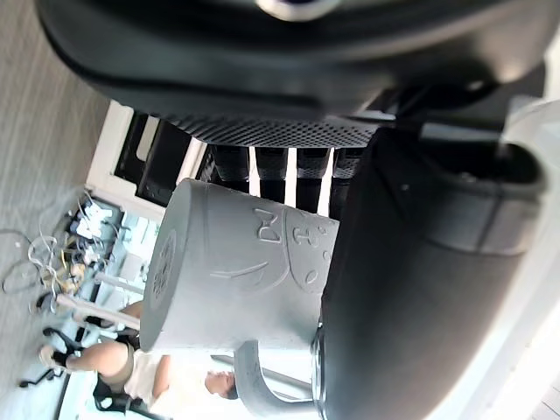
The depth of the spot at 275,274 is 9 cm.
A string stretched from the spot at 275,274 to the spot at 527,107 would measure 8 cm.
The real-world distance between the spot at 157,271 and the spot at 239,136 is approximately 6 cm.
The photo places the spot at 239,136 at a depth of 9 cm.
